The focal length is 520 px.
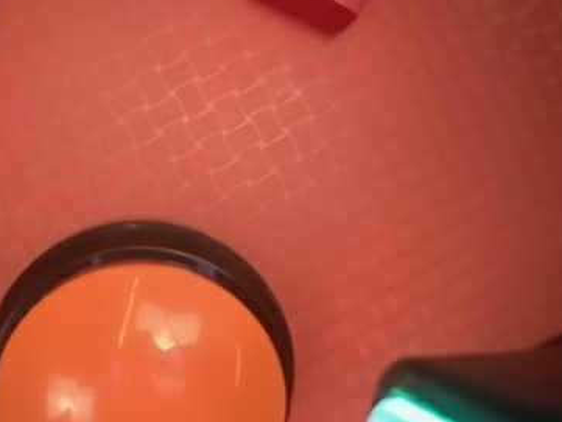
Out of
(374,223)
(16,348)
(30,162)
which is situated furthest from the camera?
(374,223)

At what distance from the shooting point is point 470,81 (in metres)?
0.170

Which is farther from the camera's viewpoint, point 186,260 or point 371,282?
point 371,282

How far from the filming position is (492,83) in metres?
0.172

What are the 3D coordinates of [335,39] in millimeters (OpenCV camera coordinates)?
(16, -50, 158)

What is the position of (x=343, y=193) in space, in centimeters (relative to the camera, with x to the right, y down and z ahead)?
(1.9, -0.5, 15.9)

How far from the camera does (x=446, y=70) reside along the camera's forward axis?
168mm

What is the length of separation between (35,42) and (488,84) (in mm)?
136

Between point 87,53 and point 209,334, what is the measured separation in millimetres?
85

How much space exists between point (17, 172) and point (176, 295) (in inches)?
2.49

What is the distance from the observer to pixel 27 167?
0.135m

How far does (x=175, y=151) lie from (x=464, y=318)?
105mm

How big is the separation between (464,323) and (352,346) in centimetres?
3.8

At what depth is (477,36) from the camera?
6.71 inches

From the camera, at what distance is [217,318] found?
11.2cm

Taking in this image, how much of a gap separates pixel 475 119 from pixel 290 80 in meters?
0.060

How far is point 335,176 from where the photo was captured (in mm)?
158

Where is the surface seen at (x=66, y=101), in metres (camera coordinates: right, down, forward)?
(-0.059, -0.031, 0.137)

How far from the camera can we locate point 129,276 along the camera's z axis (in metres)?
0.107

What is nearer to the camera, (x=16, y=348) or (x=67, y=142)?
(x=16, y=348)

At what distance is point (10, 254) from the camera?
0.438 ft

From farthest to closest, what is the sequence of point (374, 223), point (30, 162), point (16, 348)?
point (374, 223) > point (30, 162) > point (16, 348)
